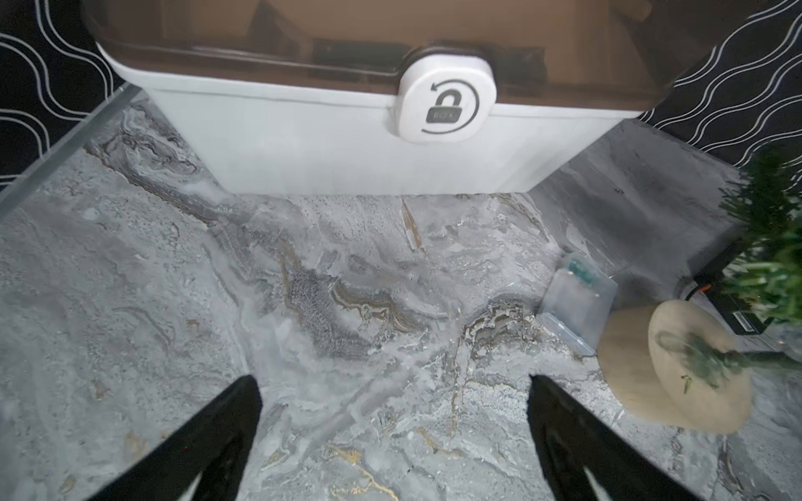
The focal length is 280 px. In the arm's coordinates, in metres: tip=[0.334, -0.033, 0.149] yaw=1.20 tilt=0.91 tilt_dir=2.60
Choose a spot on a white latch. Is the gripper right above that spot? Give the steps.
White latch: at (447, 89)
Spot straight below the gripper: (356, 382)
Error right in the image ≈ 0.024 m
Error up in the image ≈ 0.126 m
Image right, in the arm's axes = (cos(yaw), sin(yaw)) = (cos(1.20), sin(1.20)) = (0.362, 0.932)
Image up, in the arm's axes = (-sin(yaw), cos(yaw)) = (-0.932, 0.362)
Move = error right × image right + error up × image up = 0.024 × (0.362, 0.932) + 0.126 × (-0.932, 0.362) = (-0.109, 0.068) m
Target = tip + move = (0.334, -0.033) + (-0.109, 0.068) = (0.225, 0.035) m
Length of the move = √((-0.109)² + 0.068²) = 0.128 m
Lined up (within 0.02 m)? 0.128 ≥ 0.02, so no
